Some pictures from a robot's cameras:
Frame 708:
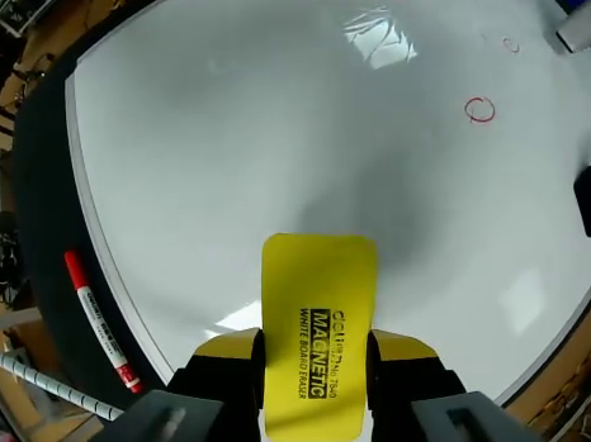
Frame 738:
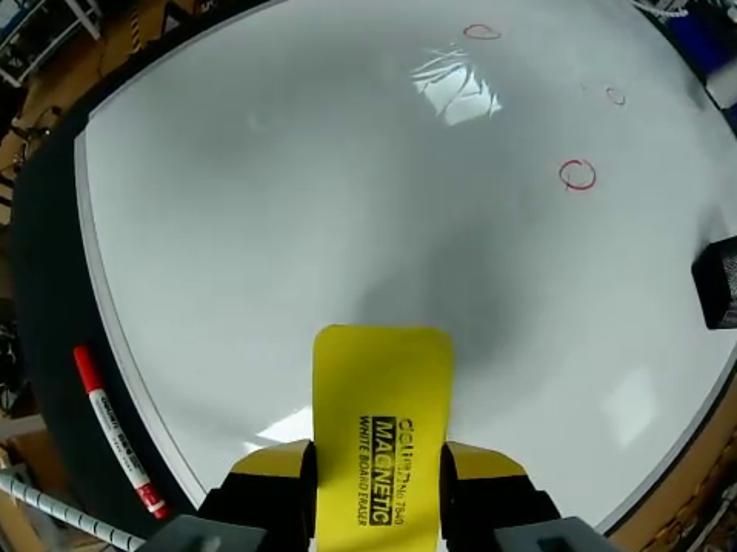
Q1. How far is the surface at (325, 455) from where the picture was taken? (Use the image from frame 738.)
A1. The photo places the surface at (325, 455) at a depth of 9.2 cm.

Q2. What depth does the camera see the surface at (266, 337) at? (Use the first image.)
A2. The surface at (266, 337) appears at a camera distance of 9.9 cm.

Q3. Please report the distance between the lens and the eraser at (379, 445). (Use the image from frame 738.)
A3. The camera is separated from the eraser at (379, 445) by 9.3 cm.

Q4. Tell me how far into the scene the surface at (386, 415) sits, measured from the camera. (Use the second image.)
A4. The camera sees the surface at (386, 415) at a depth of 9.5 cm.

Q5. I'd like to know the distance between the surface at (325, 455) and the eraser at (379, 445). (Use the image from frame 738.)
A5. Taking depth into account, the surface at (325, 455) and the eraser at (379, 445) are 1.8 cm apart.

